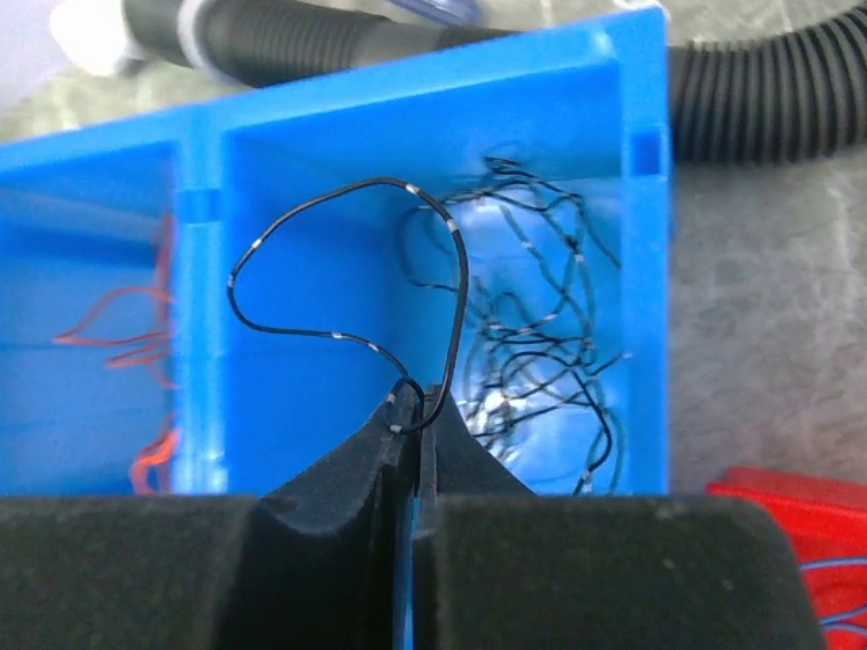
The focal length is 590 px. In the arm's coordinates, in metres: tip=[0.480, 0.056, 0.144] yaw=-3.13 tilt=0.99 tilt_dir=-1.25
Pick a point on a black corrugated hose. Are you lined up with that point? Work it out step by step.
Black corrugated hose: at (801, 94)
Going straight down, the gripper lands at: (548, 376)
Offset right in the image ≈ 0.097 m
Offset up in the image ≈ 0.099 m
Image right, in the arm's axes = (cos(yaw), sin(yaw)) = (cos(-3.13), sin(-3.13)) = (-1.000, -0.012)
Image up, in the arm's axes = (-sin(yaw), cos(yaw)) = (0.012, -1.000)
Move = offset right × image right + offset up × image up = 0.097 × (-1.000, -0.012) + 0.099 × (0.012, -1.000) = (-0.096, -0.100) m
Target = tip + move = (0.480, 0.056) + (-0.096, -0.100) = (0.384, -0.044) m
Length of the move = √((-0.096)² + (-0.100)²) = 0.139 m
Lined up (within 0.02 m)? 0.139 ≥ 0.02, so no
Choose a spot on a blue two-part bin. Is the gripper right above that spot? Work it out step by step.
Blue two-part bin: at (545, 98)
Going straight down, the gripper lands at: (548, 376)
Offset right in the image ≈ 0.025 m
Offset up in the image ≈ 0.086 m
Image right, in the arm's axes = (cos(yaw), sin(yaw)) = (cos(-3.13), sin(-3.13)) = (-1.000, -0.012)
Image up, in the arm's axes = (-sin(yaw), cos(yaw)) = (0.012, -1.000)
Move = offset right × image right + offset up × image up = 0.025 × (-1.000, -0.012) + 0.086 × (0.012, -1.000) = (-0.024, -0.086) m
Target = tip + move = (0.480, 0.056) + (-0.024, -0.086) = (0.456, -0.030) m
Length of the move = √((-0.024)² + (-0.086)²) = 0.089 m
Lined up (within 0.02 m)? 0.089 ≥ 0.02, so no
